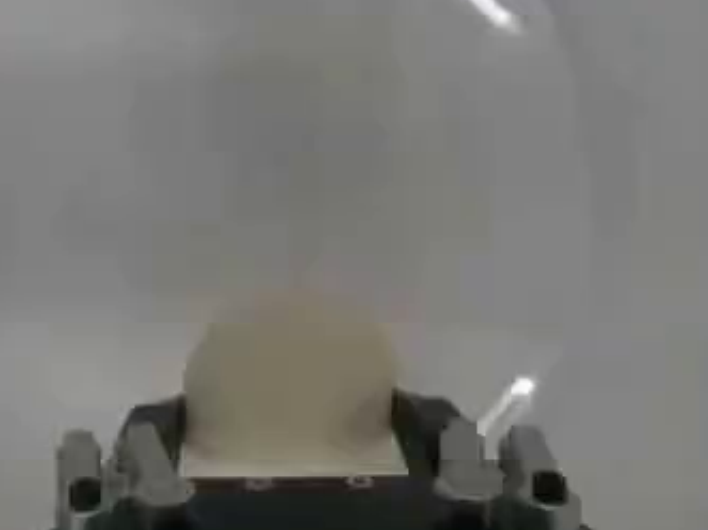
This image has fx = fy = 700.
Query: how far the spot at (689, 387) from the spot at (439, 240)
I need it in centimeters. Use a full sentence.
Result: The direct distance between the spot at (689, 387) and the spot at (439, 240) works out to 15.2 cm.
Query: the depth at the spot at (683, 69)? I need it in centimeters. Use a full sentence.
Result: The spot at (683, 69) is at a depth of 34.4 cm.
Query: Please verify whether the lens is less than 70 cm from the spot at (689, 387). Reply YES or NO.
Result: YES.
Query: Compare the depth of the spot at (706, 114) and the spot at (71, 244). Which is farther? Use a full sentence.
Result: Seen from the camera, of the spot at (706, 114) and the spot at (71, 244) the further one is the spot at (706, 114).
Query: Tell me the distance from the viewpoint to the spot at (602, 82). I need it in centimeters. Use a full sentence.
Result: The range from the camera to the spot at (602, 82) is 32.9 cm.
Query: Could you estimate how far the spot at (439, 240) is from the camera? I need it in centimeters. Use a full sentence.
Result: Measured from the camera, the spot at (439, 240) is 29.9 cm away.
